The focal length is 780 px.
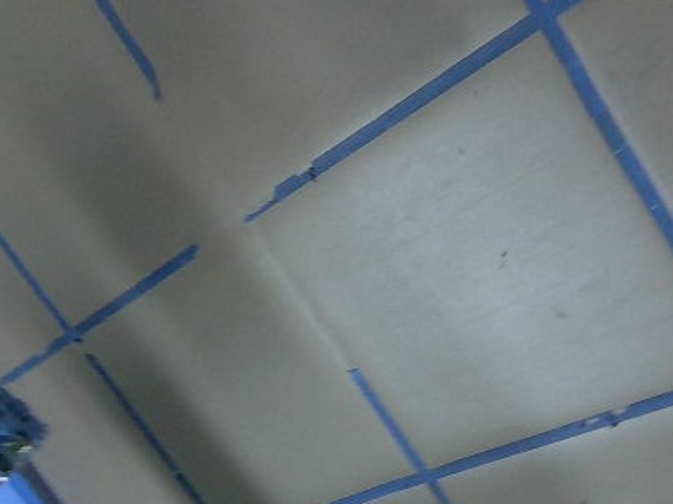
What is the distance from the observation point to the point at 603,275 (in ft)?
1.526

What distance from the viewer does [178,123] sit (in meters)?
0.554

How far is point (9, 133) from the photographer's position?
628 millimetres

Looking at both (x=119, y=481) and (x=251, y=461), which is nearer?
(x=251, y=461)

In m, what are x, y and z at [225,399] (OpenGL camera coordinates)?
(-0.093, -0.123, -0.646)

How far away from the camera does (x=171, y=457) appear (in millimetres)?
707

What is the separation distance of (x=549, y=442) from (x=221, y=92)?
0.326 m

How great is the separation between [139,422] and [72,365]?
81mm

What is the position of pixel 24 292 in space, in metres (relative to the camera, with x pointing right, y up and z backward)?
(-0.279, -0.036, -0.699)

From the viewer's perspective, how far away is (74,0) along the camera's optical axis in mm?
550

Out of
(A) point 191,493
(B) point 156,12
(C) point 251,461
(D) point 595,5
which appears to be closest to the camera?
(D) point 595,5

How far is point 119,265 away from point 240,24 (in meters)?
0.235

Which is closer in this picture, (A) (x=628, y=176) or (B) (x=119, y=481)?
(A) (x=628, y=176)

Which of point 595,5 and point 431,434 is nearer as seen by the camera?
point 595,5

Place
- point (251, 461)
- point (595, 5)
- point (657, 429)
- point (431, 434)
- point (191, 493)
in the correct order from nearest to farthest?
point (595, 5) < point (657, 429) < point (431, 434) < point (251, 461) < point (191, 493)

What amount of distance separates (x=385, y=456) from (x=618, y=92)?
0.321m

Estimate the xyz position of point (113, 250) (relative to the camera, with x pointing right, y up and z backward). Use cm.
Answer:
(-18.0, 0.1, -63.1)

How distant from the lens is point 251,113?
524 millimetres

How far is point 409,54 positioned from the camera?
0.463 m

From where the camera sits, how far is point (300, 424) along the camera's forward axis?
2.038 feet

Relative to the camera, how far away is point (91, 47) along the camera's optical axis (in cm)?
56.0

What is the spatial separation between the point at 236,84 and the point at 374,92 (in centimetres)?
9.8

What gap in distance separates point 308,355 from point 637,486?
247 mm
